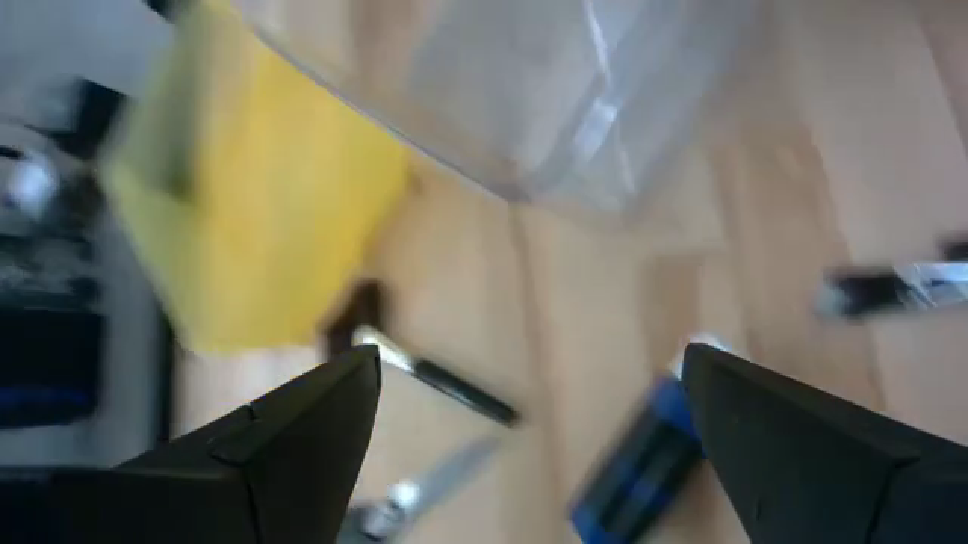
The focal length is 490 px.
Input: Would denying that the dark brush seen at <439, 383> is to the left of the blue bottle seen at <643, 463> be a mistake?
Output: yes
Input: Within the frame, could more equal-width items be lined up side by side to the left of the yellow bin seen at <248, 227> than to its right?
Output: no
Input: Sharing only one half of the picture, left or right, which half would mostly show the yellow bin seen at <248, 227>?
Output: left
Input: Between the dark brush seen at <439, 383> and the blue bottle seen at <643, 463>, which would min() with key set to pixel x return, the dark brush seen at <439, 383> or the blue bottle seen at <643, 463>?
Output: the dark brush
